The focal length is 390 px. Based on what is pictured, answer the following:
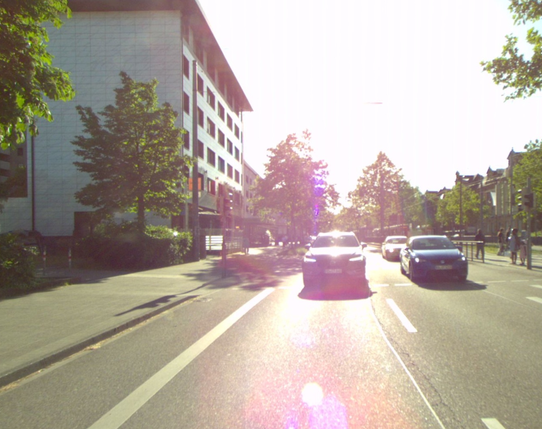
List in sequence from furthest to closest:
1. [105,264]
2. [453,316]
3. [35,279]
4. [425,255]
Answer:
[105,264] → [425,255] → [35,279] → [453,316]

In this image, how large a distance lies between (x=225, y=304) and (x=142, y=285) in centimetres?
479

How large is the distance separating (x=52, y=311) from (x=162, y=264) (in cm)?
1107

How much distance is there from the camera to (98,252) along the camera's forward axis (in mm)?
20014

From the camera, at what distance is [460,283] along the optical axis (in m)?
11.8

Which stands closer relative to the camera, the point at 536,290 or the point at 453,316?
the point at 453,316

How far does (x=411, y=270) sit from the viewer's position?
12.1 metres

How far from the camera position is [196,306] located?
973 cm

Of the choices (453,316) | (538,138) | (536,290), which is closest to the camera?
(453,316)

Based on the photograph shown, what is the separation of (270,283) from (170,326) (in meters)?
6.45

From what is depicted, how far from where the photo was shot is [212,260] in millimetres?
25959

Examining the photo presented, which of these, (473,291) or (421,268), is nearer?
(473,291)

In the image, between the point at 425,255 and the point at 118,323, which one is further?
the point at 425,255

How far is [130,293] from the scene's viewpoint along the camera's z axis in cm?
1159

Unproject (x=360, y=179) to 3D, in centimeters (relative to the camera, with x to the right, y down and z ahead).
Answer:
(1333, -494, 5625)

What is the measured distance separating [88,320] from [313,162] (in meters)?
29.8

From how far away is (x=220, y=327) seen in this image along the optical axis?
24.3 ft

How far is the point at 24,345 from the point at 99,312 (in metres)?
2.50

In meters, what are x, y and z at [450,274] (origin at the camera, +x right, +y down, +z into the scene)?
(5.68, 1.90, 11.70)

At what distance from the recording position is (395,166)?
52.9 m

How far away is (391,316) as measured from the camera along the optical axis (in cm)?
755

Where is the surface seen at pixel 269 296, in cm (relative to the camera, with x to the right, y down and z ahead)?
(3, 229, 1089)

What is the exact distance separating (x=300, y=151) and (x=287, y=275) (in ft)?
73.2
